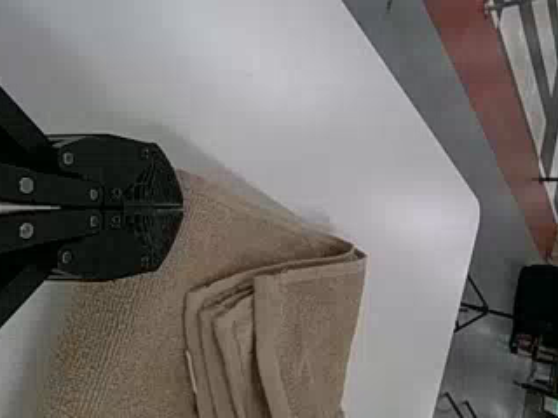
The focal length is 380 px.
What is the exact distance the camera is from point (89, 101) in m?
0.216

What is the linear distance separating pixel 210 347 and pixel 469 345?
350.8cm

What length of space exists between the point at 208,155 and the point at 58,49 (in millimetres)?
104

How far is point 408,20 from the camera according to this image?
202.0 centimetres

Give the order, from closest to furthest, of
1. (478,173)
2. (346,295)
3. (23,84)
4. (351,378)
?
1. (23,84)
2. (346,295)
3. (351,378)
4. (478,173)

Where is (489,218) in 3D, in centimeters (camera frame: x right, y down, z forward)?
(190.8, 8.7, 327.9)

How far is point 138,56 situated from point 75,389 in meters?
0.194

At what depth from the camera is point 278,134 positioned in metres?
0.315

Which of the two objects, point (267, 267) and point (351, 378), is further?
point (351, 378)

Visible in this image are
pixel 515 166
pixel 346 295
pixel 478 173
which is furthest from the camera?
pixel 515 166

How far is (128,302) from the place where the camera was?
0.750 ft

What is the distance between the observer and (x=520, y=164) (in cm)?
391.5

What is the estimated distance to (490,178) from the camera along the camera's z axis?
10.533 ft

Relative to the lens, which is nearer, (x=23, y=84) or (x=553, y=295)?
(x=23, y=84)

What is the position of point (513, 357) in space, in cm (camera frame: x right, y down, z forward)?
(273.2, 174.2, 417.2)

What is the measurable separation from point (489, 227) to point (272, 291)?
11.809ft

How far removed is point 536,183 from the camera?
450.9cm

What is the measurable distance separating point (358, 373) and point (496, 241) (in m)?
3.662

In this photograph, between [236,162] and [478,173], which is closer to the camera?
[236,162]

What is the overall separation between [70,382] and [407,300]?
41.1cm

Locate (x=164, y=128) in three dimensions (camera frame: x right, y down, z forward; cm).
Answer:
(-7.2, -5.2, 24.7)

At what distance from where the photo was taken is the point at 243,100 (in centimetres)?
28.7

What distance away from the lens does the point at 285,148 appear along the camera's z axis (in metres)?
0.322
